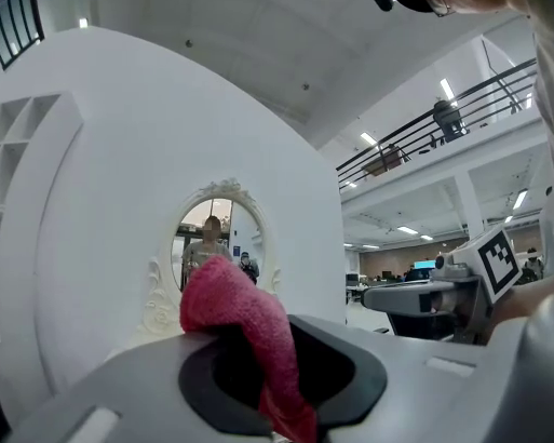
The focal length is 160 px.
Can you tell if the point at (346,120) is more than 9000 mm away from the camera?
no
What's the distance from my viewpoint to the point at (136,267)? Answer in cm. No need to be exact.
I'd estimate 56 cm.
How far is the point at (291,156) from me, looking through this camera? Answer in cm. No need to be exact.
121 cm, roughly.
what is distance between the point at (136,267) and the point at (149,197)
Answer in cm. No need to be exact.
Approximately 33 cm.
